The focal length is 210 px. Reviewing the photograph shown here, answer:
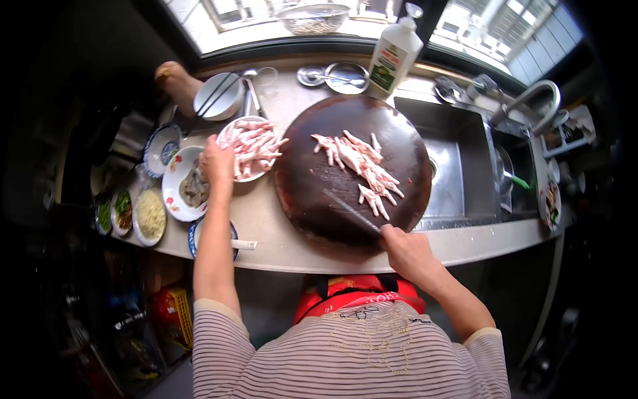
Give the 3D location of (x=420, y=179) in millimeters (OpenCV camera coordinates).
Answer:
(262, -30, 447)

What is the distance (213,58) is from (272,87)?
234mm

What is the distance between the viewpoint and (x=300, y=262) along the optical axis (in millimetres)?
467

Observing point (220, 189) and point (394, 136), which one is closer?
point (220, 189)

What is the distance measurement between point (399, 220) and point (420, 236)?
0.131 m

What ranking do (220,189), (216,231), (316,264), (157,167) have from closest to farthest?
(216,231) < (220,189) < (316,264) < (157,167)

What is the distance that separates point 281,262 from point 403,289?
0.959 ft

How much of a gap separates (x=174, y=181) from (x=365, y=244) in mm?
522

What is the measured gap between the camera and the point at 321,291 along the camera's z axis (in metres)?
0.415

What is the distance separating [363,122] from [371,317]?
0.417 meters

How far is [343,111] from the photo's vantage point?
1.559 feet

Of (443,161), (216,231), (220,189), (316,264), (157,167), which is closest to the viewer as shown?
(216,231)

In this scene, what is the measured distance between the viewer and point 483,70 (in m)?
0.398

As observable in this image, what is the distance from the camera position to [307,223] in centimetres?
44.0

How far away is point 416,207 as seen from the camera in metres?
0.435

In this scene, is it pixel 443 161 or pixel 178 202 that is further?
pixel 443 161

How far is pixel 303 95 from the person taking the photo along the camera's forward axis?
0.509 m

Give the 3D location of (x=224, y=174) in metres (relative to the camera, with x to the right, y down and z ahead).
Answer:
(-0.162, -0.032, 0.354)

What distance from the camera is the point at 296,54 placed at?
51.2cm

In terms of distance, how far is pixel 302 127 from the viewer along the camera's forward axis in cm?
47.1

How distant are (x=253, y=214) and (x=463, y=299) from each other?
491mm

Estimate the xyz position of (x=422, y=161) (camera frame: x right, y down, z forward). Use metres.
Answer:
(0.272, -0.075, 0.453)
